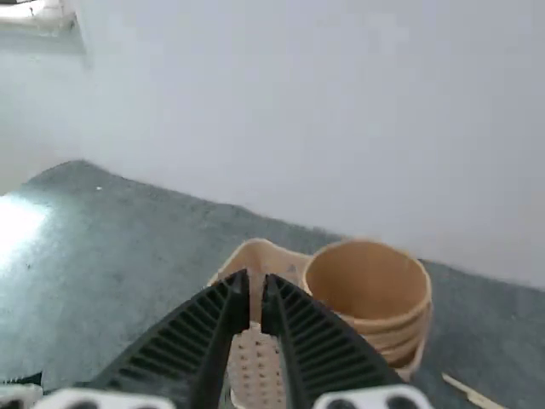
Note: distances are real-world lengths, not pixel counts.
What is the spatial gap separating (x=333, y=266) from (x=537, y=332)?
0.970 ft

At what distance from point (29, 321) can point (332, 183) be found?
427 millimetres

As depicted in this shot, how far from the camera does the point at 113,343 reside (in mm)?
437

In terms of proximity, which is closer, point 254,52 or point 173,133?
point 254,52

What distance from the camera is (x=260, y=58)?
489 millimetres

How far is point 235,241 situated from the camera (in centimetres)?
58.3

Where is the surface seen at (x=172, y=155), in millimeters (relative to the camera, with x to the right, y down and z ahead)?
(-162, -76, 655)

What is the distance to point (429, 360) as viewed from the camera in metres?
0.41

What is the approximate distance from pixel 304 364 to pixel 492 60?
1.327 feet

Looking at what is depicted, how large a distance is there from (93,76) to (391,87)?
0.47m

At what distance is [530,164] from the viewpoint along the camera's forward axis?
423 millimetres

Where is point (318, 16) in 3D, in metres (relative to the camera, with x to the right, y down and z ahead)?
(0.055, -0.203, 0.430)

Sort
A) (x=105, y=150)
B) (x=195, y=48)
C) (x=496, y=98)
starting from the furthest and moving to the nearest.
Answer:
(x=105, y=150) > (x=195, y=48) > (x=496, y=98)

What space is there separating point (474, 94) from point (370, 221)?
22.2 centimetres

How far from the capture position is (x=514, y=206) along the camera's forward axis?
1.514ft

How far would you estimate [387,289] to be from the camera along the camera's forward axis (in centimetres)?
30.0

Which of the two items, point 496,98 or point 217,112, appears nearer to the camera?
point 496,98

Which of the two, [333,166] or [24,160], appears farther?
[24,160]

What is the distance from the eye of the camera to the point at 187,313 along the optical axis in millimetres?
99

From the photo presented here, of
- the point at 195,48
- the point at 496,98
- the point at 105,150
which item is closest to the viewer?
the point at 496,98

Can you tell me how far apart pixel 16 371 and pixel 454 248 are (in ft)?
1.80

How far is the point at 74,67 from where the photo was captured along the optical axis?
634 mm

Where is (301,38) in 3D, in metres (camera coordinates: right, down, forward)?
(0.039, -0.188, 0.453)
